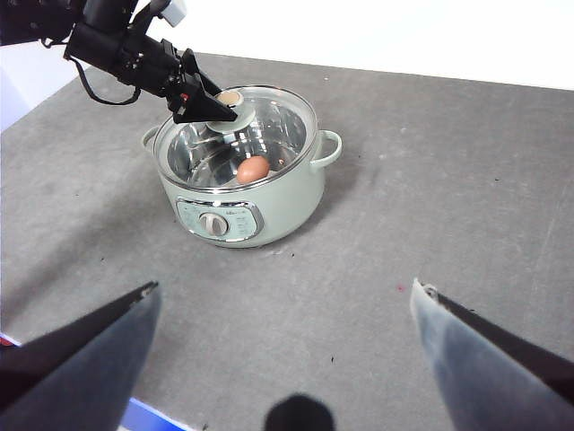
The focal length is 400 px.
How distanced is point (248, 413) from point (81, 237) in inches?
15.91

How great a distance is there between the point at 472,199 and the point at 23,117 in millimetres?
964

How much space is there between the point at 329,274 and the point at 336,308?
5.3 cm

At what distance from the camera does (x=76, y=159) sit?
798 mm

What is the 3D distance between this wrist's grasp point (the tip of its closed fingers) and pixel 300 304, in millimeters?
411

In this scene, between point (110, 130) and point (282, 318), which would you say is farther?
point (110, 130)

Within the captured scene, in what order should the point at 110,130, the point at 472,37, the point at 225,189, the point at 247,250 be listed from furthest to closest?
the point at 110,130, the point at 472,37, the point at 247,250, the point at 225,189

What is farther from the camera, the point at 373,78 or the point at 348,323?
the point at 373,78

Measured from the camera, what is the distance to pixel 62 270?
0.62 m

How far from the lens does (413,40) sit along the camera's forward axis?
2.663 ft

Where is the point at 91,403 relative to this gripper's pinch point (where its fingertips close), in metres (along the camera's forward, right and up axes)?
(-0.043, -0.045, -0.017)

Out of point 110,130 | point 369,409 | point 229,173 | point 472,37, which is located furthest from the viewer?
point 110,130

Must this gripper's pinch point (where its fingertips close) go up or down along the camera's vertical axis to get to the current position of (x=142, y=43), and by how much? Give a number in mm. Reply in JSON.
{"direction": "up", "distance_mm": 215}

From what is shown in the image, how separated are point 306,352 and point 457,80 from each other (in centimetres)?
63.2

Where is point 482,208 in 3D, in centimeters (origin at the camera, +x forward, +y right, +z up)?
(59.9, 27.7, 0.8)

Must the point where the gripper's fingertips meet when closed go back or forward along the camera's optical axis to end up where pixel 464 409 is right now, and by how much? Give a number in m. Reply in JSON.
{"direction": "back", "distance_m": 0.030}

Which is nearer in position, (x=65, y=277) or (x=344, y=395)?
(x=344, y=395)

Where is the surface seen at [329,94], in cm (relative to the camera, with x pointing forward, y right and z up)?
(84.3, 7.4, 24.9)

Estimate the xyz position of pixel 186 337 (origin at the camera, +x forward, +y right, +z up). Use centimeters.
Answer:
(52.3, -13.9, -15.8)

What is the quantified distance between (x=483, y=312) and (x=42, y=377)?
511 millimetres

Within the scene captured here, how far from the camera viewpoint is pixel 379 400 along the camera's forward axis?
44.6cm

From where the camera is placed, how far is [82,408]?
0.09 metres

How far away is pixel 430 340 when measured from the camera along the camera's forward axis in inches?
4.72

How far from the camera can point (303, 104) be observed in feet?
1.93

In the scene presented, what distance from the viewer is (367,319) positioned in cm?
50.9

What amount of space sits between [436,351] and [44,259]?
677mm

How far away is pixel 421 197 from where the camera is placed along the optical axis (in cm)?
62.9
